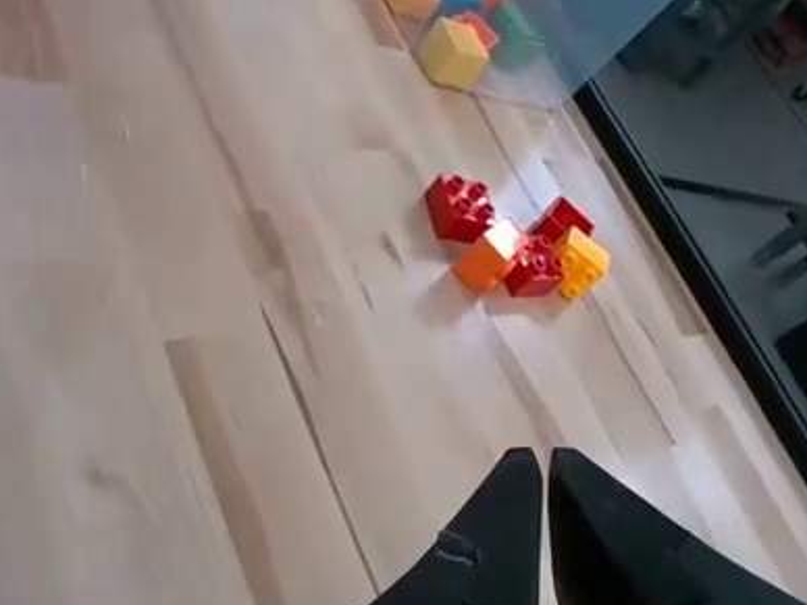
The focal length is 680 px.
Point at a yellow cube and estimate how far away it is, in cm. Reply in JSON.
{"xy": [450, 57], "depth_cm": 45.2}
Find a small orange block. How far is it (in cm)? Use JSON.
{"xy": [483, 265], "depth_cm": 36.7}
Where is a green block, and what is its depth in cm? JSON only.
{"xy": [521, 48], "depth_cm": 49.5}
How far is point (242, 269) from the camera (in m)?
0.294
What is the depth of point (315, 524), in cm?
25.5
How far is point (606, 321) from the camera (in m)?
0.445
